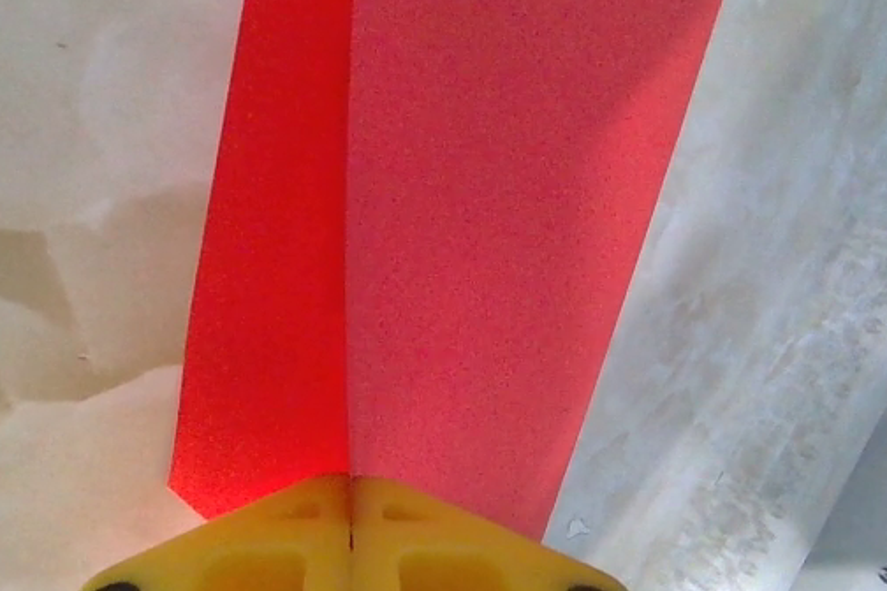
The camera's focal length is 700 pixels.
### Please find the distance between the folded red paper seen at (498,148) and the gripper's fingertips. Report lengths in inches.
2.2

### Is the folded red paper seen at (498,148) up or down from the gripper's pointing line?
up

